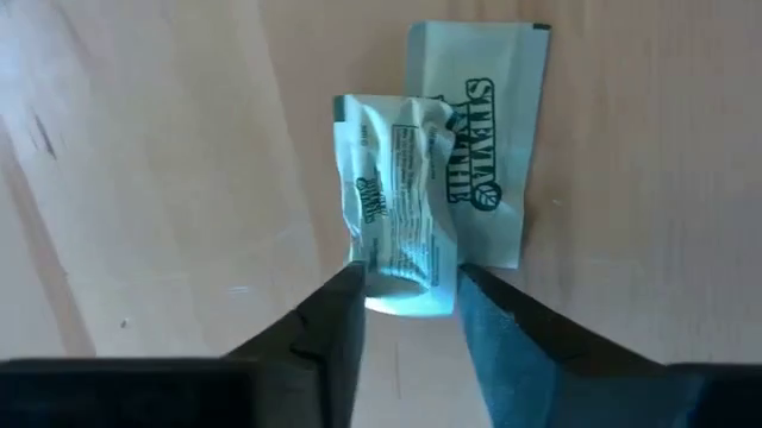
[request] Tell me if the small packet at (393, 137) is wider than 1.2 cm.
[reply] Yes.
[request] From the image, estimate how long the small packet at (393, 137) really is. Report lengths in cm. No need to be exact. Just the number.
[reply] 5
[request] Where along the depth axis is the small packet at (393, 137), counting from the camera in cm? No need to be exact. Just the number.
[reply] 9
